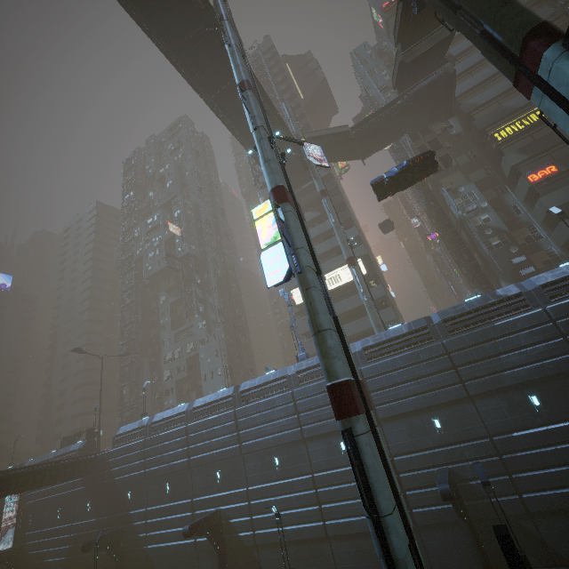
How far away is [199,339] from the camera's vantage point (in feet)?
161

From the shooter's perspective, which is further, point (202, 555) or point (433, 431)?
point (202, 555)

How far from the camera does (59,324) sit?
7406 centimetres

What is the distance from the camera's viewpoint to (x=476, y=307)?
19422mm

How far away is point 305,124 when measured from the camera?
48344 millimetres

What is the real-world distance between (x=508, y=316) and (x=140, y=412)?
53.5 meters

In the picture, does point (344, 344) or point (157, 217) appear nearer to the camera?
point (344, 344)

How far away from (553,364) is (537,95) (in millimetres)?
14319

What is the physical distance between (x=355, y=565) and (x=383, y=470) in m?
15.7

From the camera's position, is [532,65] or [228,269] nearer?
[532,65]

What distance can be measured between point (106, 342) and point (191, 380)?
34055 millimetres

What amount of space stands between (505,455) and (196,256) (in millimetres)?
50707

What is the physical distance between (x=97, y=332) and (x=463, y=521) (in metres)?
76.9

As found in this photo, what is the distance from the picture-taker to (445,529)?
16.7m

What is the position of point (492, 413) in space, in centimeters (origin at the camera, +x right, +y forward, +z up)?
(1255, 1720, -782)

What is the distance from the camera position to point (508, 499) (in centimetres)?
1566

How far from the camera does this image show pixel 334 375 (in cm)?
946

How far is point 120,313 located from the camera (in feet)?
205

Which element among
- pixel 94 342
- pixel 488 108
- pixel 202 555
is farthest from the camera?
pixel 94 342

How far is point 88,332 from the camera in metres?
68.1

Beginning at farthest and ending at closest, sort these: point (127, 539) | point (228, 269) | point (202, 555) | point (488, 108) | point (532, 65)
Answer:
point (228, 269), point (488, 108), point (127, 539), point (202, 555), point (532, 65)

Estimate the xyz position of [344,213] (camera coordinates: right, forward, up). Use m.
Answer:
(8.34, 39.53, 9.82)

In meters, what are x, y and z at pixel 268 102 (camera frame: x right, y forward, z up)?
(-1.88, 32.44, 20.73)
